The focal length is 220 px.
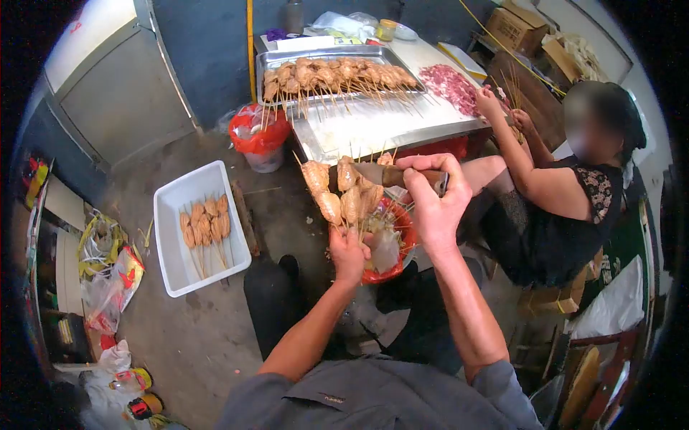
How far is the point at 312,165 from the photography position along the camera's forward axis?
0.42 metres

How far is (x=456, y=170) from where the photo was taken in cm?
21.5

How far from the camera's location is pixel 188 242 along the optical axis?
21.98 inches

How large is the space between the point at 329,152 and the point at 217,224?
413 mm

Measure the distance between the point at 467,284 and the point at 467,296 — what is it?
0.052 ft

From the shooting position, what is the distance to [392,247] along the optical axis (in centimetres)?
66.7

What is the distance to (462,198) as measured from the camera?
0.702 ft

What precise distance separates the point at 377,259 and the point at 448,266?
406 mm

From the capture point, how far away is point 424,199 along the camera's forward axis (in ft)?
0.72

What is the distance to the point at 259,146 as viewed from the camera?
708 millimetres

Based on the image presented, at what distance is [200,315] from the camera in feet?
2.22

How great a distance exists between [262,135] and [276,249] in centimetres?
44.2

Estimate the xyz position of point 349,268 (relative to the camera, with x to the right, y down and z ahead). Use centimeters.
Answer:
(1.2, 8.8, 39.6)

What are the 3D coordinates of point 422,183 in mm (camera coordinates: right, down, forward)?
(85, -40, 222)

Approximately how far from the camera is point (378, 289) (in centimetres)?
82.0

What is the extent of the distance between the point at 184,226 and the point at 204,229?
0.303ft

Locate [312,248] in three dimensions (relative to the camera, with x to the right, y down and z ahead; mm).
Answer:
(-122, 109, 860)

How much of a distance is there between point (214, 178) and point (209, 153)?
50.4 cm
